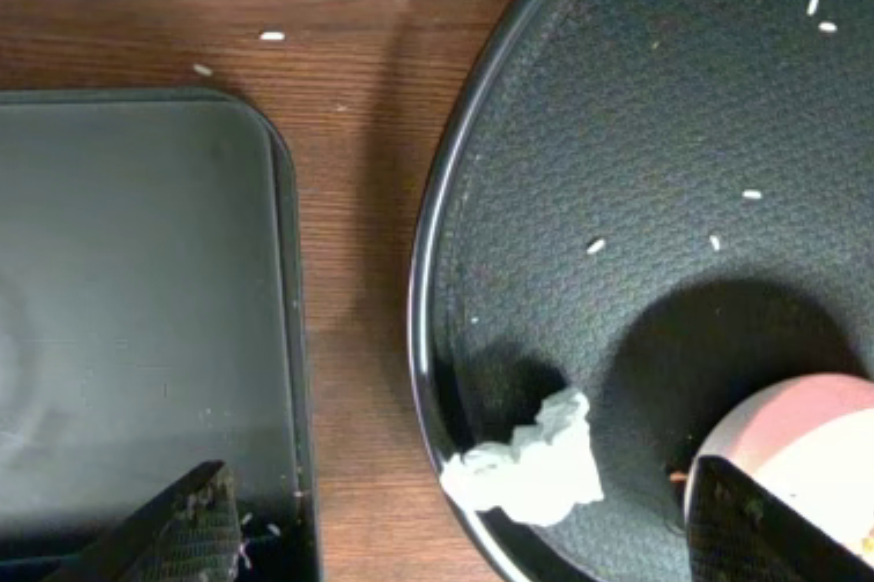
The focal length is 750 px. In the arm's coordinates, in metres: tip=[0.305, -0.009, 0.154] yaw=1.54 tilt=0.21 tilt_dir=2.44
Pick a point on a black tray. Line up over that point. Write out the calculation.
Black tray: pixel (664, 95)
Where the gripper would land: (400, 195)
Error right in the picture ≈ 0.088 m
Error up in the picture ≈ 0.034 m
Picture right, in the arm's axes = (cos(yaw), sin(yaw)) = (cos(1.54), sin(1.54)) = (0.031, 1.000)
Picture up, in the arm's axes = (-sin(yaw), cos(yaw)) = (-1.000, 0.031)
Move = error right · picture right + error up · picture up = 0.088 · (0.031, 1.000) + 0.034 · (-1.000, 0.031) = (-0.031, 0.089) m
Goal = tip + move = (0.305, -0.009) + (-0.031, 0.089) = (0.274, 0.080) m
Distance to move = √((-0.031)² + 0.089²) = 0.094 m
Lined up before moving (within 0.02 m)? 0.094 ≥ 0.02, so no
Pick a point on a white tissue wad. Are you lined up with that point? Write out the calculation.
White tissue wad: pixel (530, 476)
Where the gripper would land: (400, 195)
Error right in the picture ≈ 0.042 m
Error up in the picture ≈ -0.094 m
Picture right, in the arm's axes = (cos(yaw), sin(yaw)) = (cos(1.54), sin(1.54)) = (0.031, 1.000)
Picture up, in the arm's axes = (-sin(yaw), cos(yaw)) = (-1.000, 0.031)
Move = error right · picture right + error up · picture up = 0.042 · (0.031, 1.000) + (-0.094) · (-1.000, 0.031) = (0.095, 0.039) m
Goal = tip + move = (0.305, -0.009) + (0.095, 0.039) = (0.400, 0.030) m
Distance to move = √(0.095² + 0.039²) = 0.103 m
Lined up (within 0.02 m)? 0.103 ≥ 0.02, so no
